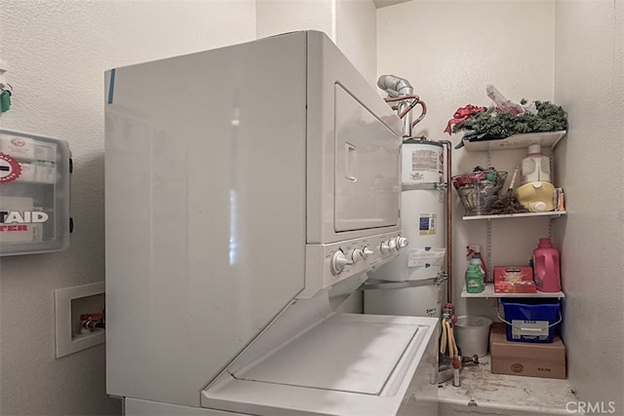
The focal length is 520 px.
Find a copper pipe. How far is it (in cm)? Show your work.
Pixel: (448, 220)
Edge pixels: (447, 140), (448, 302)
Size in pixels = √((448 − 447)² + (302 − 140)²) = 162 px
Real size ≈ 84.8 cm
Distance = focal length × real size / size in pixels = 520 × 84.8 / 162 = 272.2 cm
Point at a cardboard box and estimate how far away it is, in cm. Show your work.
Pixel: (526, 356)
Edge pixels: (489, 348), (565, 365)
Size in pixels = √((565 − 489)² + (365 − 348)²) = 78 px
Real size ≈ 35.8 cm
Distance = focal length × real size / size in pixels = 520 × 35.8 / 78 = 238.7 cm
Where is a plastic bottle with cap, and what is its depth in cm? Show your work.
Pixel: (536, 182)
Edge pixels: (534, 144), (537, 211)
Size in pixels = √((537 − 534)² + (211 − 144)²) = 67 px
Real size ≈ 32.8 cm
Distance = focal length × real size / size in pixels = 520 × 32.8 / 67 = 254.6 cm
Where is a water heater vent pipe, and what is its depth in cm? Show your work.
Pixel: (402, 100)
Edge pixels: (388, 75), (414, 125)
Size in pixels = √((414 − 388)² + (125 − 75)²) = 56 px
Real size ≈ 28.8 cm
Distance = focal length × real size / size in pixels = 520 × 28.8 / 56 = 267.4 cm
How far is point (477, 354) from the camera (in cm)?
255.9
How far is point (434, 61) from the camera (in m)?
2.89
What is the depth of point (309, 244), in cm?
126.8
